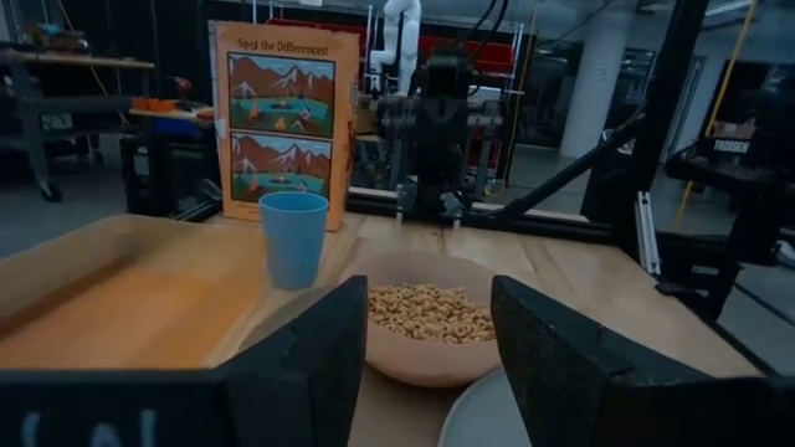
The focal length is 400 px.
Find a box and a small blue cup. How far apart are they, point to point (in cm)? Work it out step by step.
Box: pixel (288, 66), depth ≈ 59.1 cm
Small blue cup: pixel (291, 227), depth ≈ 43.6 cm
Offset in the image plane ≈ 24.3 cm
Depth offset = 59.1 - 43.6 = 15.5 cm
Straight-line distance = √(offset in the image plane² + depth offset²) = √(24.3² + 15.5²) = 28.8 cm
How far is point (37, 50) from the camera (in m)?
3.097
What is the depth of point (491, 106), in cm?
57.0
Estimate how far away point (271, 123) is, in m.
0.620
